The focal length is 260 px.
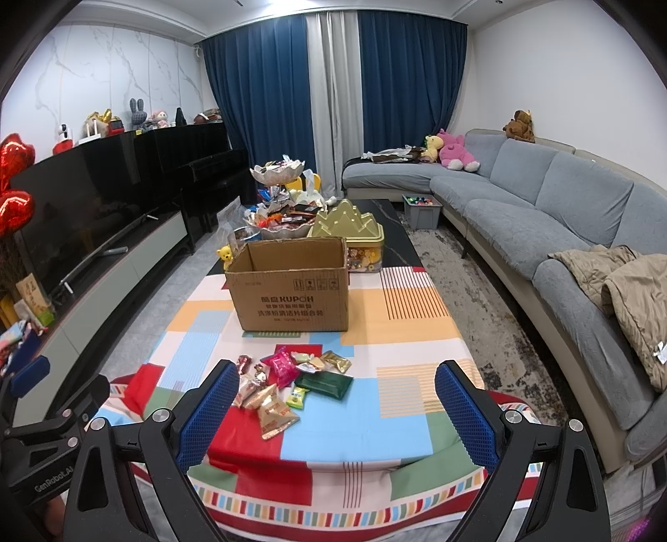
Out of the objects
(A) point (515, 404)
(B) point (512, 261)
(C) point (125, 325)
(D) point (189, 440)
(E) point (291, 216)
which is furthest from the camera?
(C) point (125, 325)

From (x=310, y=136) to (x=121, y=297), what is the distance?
2.380m

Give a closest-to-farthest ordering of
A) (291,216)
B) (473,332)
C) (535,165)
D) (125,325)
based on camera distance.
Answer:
(291,216), (473,332), (125,325), (535,165)

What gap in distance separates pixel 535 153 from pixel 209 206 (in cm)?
276.8

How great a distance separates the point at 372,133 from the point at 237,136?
155.9cm

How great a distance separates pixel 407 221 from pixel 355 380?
1.790 metres

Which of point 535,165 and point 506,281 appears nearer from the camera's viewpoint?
point 506,281

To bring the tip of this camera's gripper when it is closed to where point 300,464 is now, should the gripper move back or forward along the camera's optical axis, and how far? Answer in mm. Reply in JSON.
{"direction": "forward", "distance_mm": 180}

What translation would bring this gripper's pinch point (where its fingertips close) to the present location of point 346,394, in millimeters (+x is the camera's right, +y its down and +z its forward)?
(14, 144, 279)

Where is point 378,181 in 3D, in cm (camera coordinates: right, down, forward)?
(34.4, -87.8, 199.9)

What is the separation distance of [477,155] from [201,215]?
9.006ft

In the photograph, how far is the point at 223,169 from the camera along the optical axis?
2.046 metres

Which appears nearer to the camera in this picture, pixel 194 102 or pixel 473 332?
pixel 473 332

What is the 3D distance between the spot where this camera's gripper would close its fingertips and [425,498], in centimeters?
29.2

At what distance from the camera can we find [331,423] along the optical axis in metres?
0.363

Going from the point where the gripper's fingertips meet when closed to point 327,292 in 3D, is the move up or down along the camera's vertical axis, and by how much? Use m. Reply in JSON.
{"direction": "up", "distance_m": 0.027}

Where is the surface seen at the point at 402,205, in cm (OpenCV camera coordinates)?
(56.9, -71.6, 213.8)

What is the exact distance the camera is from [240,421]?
0.366m

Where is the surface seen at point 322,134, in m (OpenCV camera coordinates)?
(-0.168, -1.659, 2.453)

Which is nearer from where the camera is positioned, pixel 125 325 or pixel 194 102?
pixel 125 325

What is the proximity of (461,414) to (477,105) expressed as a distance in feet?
11.141

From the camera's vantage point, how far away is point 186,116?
201.1cm

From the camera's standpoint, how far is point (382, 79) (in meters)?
2.108

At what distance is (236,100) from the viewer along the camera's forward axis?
7.157ft

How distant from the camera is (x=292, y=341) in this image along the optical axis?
516 millimetres

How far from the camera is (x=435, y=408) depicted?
367 millimetres

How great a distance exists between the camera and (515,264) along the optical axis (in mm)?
870
